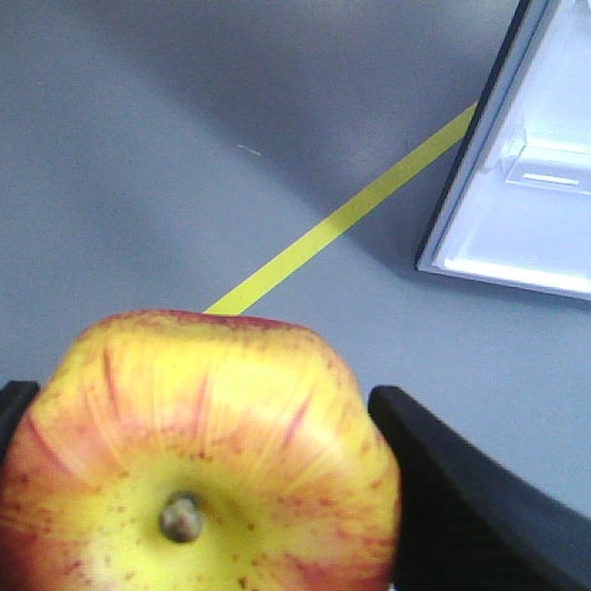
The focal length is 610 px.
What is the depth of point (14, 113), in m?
1.654
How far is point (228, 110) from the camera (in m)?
1.616
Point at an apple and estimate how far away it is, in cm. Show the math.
Pixel: (196, 452)
Endpoints: (6, 450), (390, 450)
Apparent size = 390 - 6 = 384 px
Physical size ~ 6.1 cm
Distance from the camera = focal length * physical size / apparent size = 610 * 6.1 / 384 = 9.7 cm
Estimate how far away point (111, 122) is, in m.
1.613
